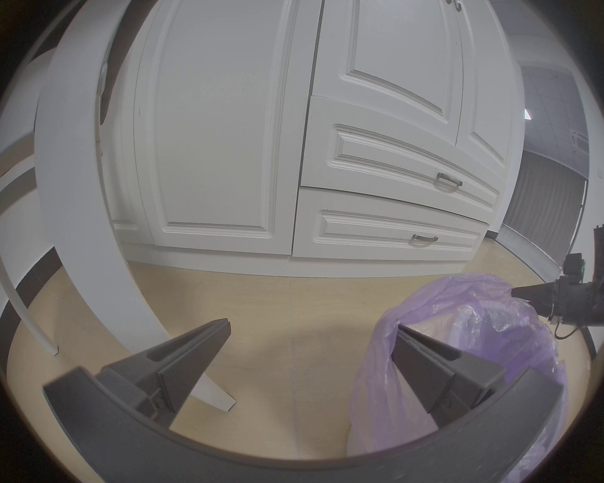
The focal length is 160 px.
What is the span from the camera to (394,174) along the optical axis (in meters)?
0.328

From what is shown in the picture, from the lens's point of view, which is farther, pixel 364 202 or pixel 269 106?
pixel 364 202

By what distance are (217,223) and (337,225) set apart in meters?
0.288

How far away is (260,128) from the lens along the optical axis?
269 millimetres

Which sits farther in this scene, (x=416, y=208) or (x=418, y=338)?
(x=416, y=208)

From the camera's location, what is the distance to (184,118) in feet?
0.772

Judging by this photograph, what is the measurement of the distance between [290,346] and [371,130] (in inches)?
18.47

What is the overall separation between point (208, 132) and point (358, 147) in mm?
304

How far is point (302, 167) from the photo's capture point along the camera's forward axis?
1.039ft

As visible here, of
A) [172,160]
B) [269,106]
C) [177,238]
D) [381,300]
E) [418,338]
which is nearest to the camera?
[418,338]

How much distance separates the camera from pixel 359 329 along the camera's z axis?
34.1 cm

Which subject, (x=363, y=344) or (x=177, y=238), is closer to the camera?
(x=363, y=344)

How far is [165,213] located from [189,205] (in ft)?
0.256

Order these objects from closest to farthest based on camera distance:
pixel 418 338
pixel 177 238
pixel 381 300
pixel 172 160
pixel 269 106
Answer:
pixel 418 338 < pixel 269 106 < pixel 172 160 < pixel 177 238 < pixel 381 300

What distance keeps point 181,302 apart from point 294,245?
1.064ft

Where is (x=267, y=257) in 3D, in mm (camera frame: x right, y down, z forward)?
(-92, 41, 428)

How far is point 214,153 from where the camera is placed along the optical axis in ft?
0.926

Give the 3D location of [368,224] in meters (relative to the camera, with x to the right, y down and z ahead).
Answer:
(0.171, -0.045, 0.397)

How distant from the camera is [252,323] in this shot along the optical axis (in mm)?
329

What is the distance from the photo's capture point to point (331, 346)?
301mm

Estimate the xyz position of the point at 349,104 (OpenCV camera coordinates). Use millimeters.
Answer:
(93, -266, 250)

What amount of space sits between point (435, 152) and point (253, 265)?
1.834ft

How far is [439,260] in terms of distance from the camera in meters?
0.488
